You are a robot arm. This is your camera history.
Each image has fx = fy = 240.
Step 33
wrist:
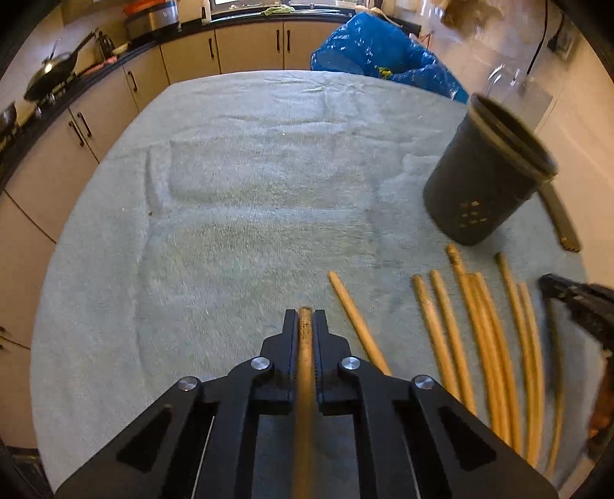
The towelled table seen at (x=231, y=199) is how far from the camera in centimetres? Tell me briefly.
Somewhere near 17 cm.
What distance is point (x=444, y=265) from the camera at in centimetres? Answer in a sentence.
The depth is 15 cm.
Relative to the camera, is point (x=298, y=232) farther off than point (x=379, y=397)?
yes
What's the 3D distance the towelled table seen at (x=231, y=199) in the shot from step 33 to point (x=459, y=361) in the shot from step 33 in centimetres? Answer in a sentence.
It's about 20 cm.
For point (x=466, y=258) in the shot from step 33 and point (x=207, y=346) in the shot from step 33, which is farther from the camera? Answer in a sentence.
It would be point (x=466, y=258) in the shot from step 33.
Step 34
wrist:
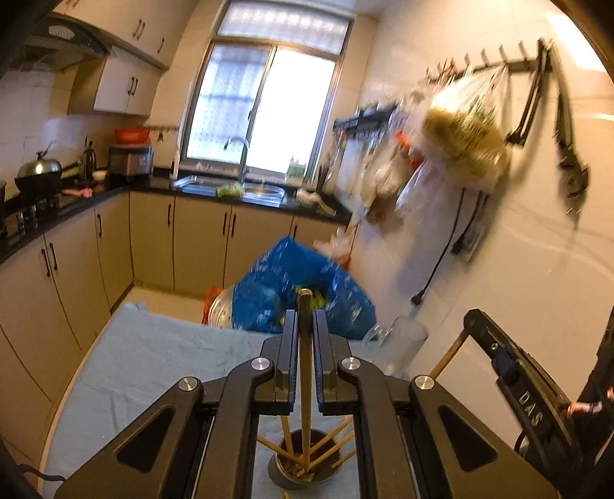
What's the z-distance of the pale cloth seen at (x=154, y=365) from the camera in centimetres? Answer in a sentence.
I'd estimate 35 cm.
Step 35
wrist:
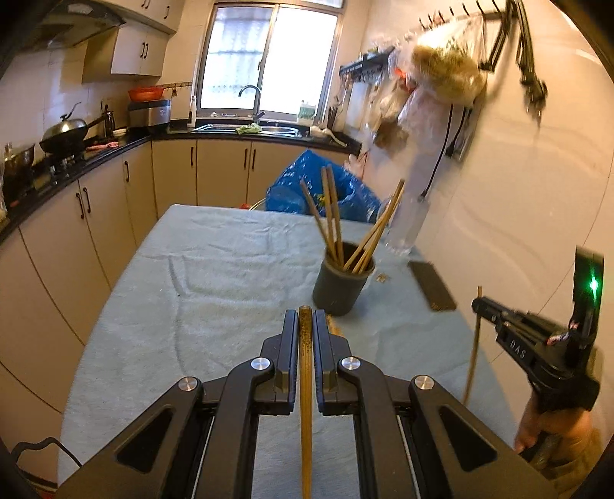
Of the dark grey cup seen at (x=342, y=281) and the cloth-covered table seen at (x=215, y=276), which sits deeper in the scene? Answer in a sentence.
The cloth-covered table lies farther out.
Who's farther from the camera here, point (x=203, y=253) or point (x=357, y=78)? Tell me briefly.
Looks like point (x=357, y=78).
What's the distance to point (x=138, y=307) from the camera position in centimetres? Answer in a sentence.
The depth is 30 cm.
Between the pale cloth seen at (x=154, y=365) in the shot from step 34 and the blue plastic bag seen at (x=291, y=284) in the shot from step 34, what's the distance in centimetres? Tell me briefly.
Roughly 52 cm in a straight line.
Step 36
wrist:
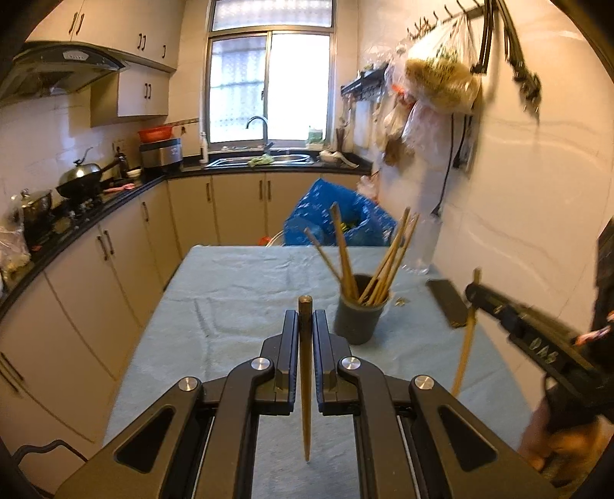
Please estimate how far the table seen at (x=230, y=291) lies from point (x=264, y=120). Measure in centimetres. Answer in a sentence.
I get 168 cm.
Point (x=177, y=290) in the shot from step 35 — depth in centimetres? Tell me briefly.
Roughly 36 cm from the viewpoint.
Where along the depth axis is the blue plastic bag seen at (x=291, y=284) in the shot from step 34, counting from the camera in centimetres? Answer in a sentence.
I'd say 80 cm.
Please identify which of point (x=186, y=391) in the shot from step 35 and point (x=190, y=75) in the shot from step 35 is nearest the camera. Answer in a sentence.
It's point (x=186, y=391) in the shot from step 35.
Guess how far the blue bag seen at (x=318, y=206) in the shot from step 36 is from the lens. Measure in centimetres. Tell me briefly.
About 90 cm from the camera.
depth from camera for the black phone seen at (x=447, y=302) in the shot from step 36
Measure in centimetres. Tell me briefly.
Roughly 47 cm.
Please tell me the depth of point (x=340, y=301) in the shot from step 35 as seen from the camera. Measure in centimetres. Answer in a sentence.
That's 37 cm.
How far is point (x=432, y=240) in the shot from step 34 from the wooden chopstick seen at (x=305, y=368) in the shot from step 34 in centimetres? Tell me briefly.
Best guess: 60 cm.
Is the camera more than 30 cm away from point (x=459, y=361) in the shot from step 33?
no
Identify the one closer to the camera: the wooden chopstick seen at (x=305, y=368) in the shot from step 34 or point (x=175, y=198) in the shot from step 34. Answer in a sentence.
It's the wooden chopstick seen at (x=305, y=368) in the shot from step 34.
